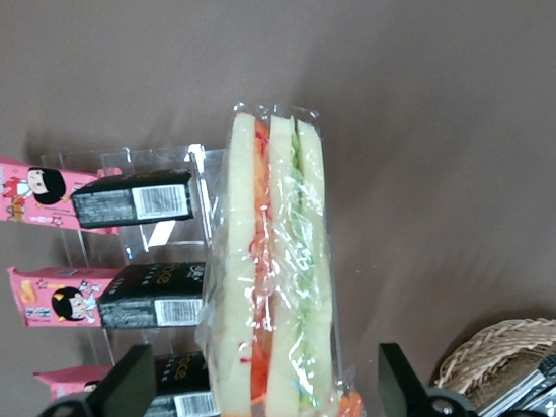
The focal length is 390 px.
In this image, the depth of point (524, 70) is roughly 35.3cm.
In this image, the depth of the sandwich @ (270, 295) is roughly 16.4cm.
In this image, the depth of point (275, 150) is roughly 20.5cm.
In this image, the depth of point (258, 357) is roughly 15.1cm.
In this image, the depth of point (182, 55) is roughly 36.0cm.
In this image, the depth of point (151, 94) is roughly 36.9cm.
